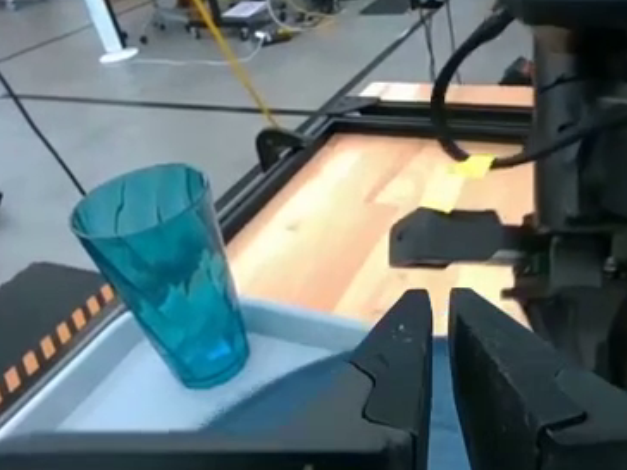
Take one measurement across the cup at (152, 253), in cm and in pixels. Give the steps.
True size ~ 16.7 cm
Opposite edges: (132, 173), (186, 385)
Size in the image = sqrt((186 - 132)**2 + (385 - 173)**2) = 219 px
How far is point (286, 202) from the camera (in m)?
0.66
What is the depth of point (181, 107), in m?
3.33
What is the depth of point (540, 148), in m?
0.25
